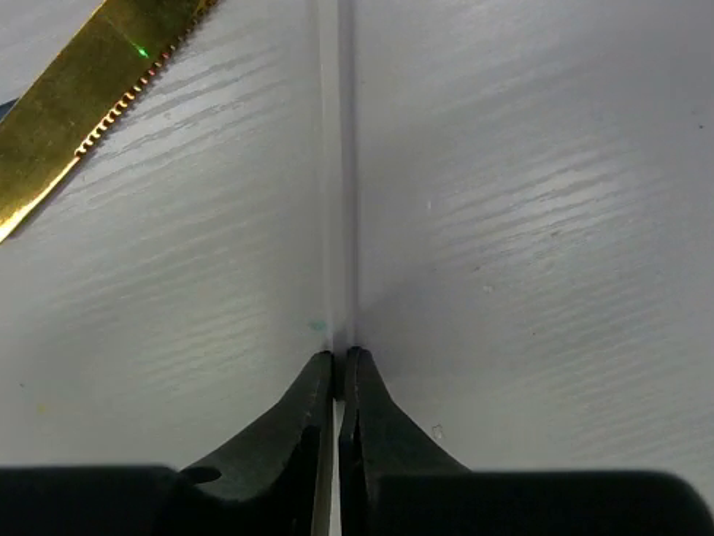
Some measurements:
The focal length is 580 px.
[INFO] pixel <2, 69> distance from viewpoint (inches): 5
[INFO] farthest of pixel <123, 8> and pixel <89, 250>: pixel <89, 250>
[INFO] camera range to pixel <653, 89> (inches): 5
[INFO] pixel <225, 5> ↔ pixel <148, 209> distance (inches): 2
[INFO] pixel <538, 143> range from camera (inches): 5
[INFO] depth at pixel <225, 5> (inches): 5
